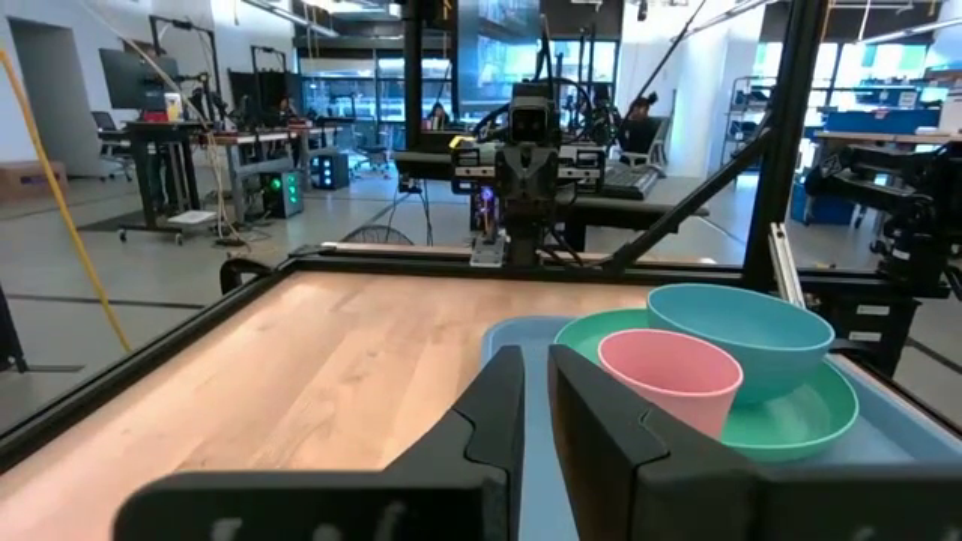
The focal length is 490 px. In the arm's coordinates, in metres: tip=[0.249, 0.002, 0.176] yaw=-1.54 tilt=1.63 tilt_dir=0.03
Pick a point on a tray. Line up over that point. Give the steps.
Tray: at (893, 436)
Spot straight below the gripper: below the picture
Gap right in the picture ≈ 0.319 m
Gap up in the picture ≈ 0.234 m
Picture right, in the arm's axes = (cos(yaw), sin(yaw)) = (cos(-1.54), sin(-1.54)) = (0.031, -1.000)
Picture up, in the arm's axes = (-sin(yaw), cos(yaw)) = (1.000, 0.031)
Move = gap right × picture right + gap up × picture up = 0.319 × (0.031, -1.000) + 0.234 × (1.000, 0.031) = (0.244, -0.312) m
Target = tip + move = (0.249, 0.002) + (0.244, -0.312) = (0.493, -0.310) m
Distance to move = √(0.244² + (-0.312)²) = 0.396 m
Already lined up (within 0.02 m)? 0.396 ≥ 0.02, so no
